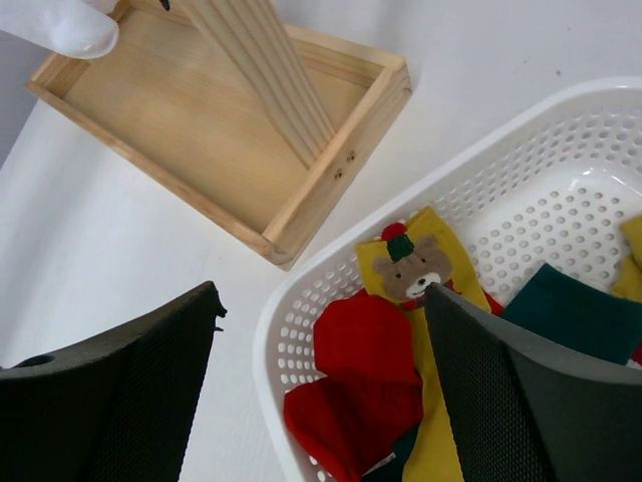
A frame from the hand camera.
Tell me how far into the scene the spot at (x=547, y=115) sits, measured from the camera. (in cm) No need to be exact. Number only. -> 27
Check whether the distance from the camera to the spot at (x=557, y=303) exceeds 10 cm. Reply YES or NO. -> YES
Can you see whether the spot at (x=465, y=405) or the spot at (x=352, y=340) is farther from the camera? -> spot at (x=352, y=340)
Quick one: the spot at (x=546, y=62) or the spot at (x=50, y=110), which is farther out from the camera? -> spot at (x=50, y=110)
